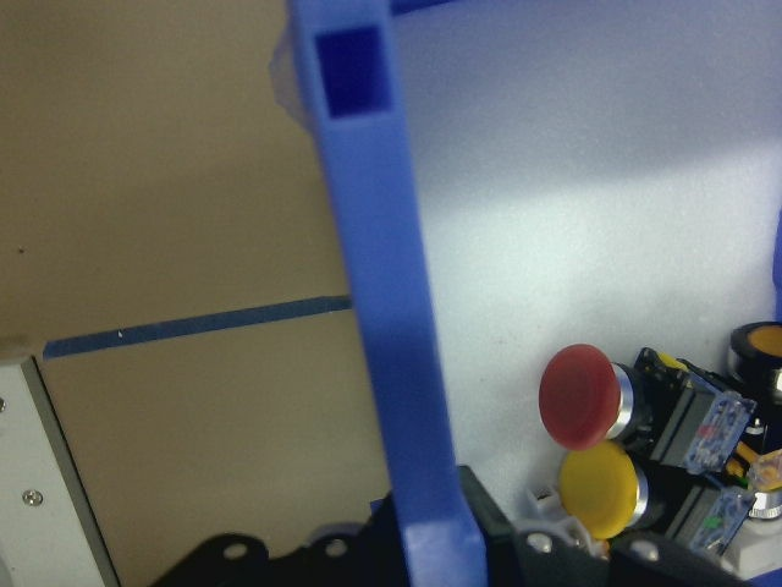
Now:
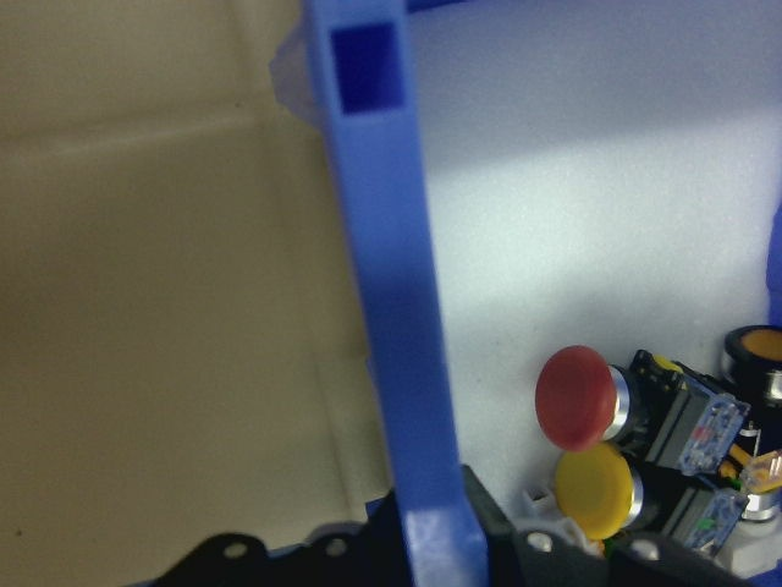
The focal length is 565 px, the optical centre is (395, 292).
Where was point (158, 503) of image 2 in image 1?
[156, 234]
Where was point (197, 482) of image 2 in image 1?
[197, 213]
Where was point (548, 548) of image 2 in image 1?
on the gripper
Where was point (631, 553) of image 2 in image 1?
on the gripper
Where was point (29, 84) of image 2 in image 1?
out of view
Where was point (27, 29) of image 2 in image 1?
out of view
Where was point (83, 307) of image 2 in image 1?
out of view
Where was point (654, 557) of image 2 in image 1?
on the gripper
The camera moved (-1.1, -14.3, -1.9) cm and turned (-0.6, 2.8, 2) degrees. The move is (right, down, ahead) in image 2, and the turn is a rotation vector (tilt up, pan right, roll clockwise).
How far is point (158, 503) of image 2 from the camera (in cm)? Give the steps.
Match in image 1: (156, 234)
Lens distortion: small
Without the rotation = (156, 234) rotated by (0.6, -2.8, -2) degrees = (120, 236)
Parallax in y = 236 − 503 = -267 px
Pixels from centre = 236 − 292 = -56 px
Depth = (focal length × move down − pixels from centre × move ahead) / parallax = (565 × (-14.3) − (-56) × (-1.9)) / (-267) = (-8079.5 − 106.4) / (-267) = -8185.9 / (-267) = 30.7 cm
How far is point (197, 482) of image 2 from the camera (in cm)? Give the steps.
Match in image 1: (197, 213)
Lens distortion: small
Without the rotation = (197, 213) rotated by (0.6, -2.8, -2) degrees = (162, 213)
Parallax in y = 213 − 482 = -269 px
Pixels from centre = 213 − 292 = -79 px
Depth = (focal length × move down − pixels from centre × move ahead) / parallax = (565 × (-14.3) − (-79) × (-1.9)) / (-269) = (-8079.5 − 150.1) / (-269) = -8229.6 / (-269) = 30.6 cm
